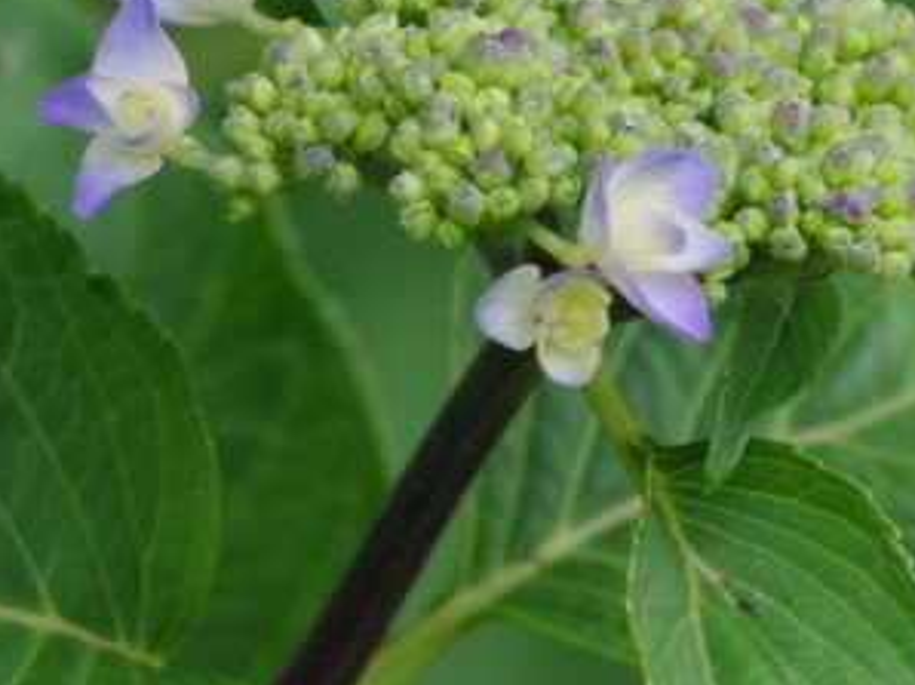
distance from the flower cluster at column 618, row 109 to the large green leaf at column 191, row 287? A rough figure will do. About 10 cm.
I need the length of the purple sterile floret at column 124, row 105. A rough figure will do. About 2 cm.
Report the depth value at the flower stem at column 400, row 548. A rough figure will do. About 29 cm.
